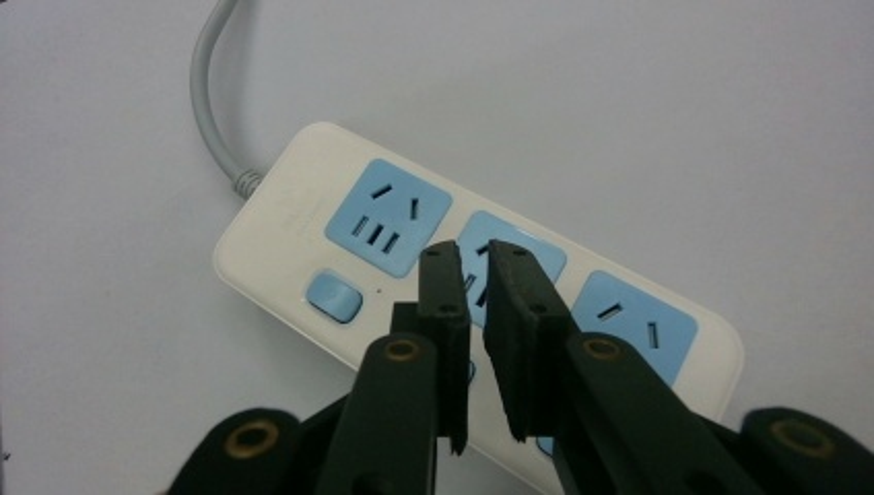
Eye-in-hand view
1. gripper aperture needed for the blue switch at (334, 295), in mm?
12 mm
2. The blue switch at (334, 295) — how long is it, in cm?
1.9 cm
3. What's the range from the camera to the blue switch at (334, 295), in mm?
146 mm
